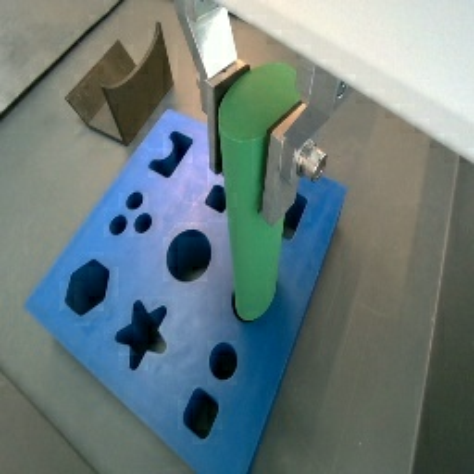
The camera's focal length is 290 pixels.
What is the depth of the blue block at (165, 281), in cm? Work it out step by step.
Physical size ≈ 23.1 cm
Edges: (71, 240), (295, 339)
Size in the image = √((295 - 71)² + (339 - 240)²) = 245 px
Distance from the camera = focal length × physical size / size in the image = 290 × 23.1 / 245 = 27.3 cm
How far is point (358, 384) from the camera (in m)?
0.261
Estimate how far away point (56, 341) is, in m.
0.305
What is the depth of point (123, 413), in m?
0.269
